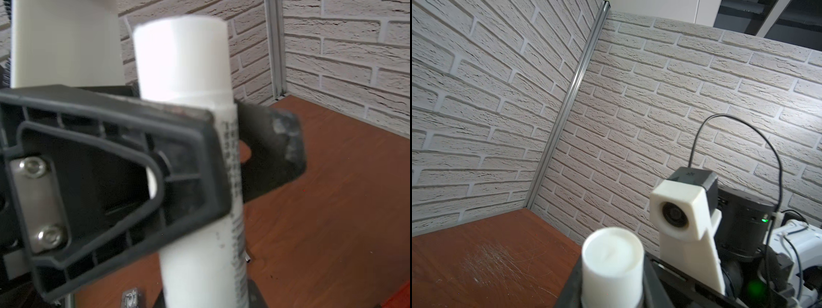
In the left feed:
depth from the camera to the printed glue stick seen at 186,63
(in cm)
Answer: 5.3 centimetres
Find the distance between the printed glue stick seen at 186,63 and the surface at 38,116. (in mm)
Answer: 46 millimetres
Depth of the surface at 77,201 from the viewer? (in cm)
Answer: 8.0 centimetres
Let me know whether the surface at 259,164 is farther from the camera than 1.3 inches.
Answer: Yes
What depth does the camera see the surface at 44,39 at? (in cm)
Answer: 10.3 centimetres
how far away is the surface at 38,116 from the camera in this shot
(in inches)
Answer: 2.7 inches
